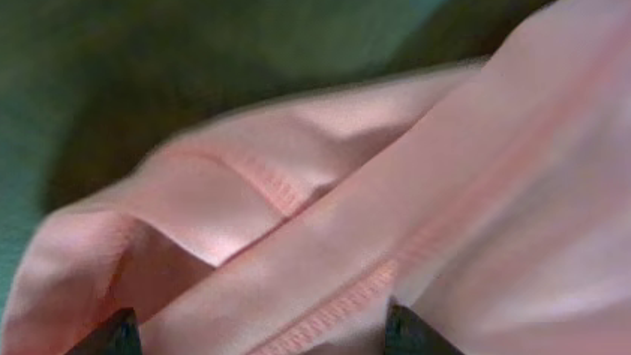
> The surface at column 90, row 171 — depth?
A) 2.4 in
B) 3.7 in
B
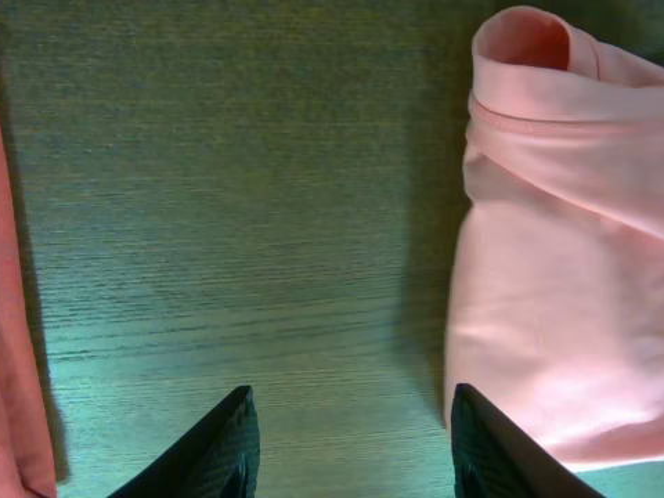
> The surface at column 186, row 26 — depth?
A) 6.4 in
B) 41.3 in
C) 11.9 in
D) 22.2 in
A
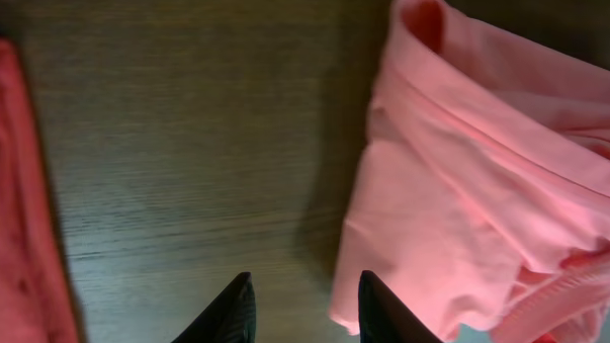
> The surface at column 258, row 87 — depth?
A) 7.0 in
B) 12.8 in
A
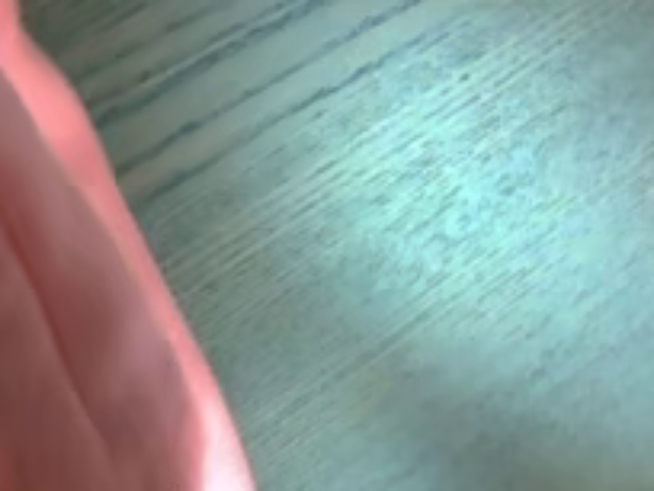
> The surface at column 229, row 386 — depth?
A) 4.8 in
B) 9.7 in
B
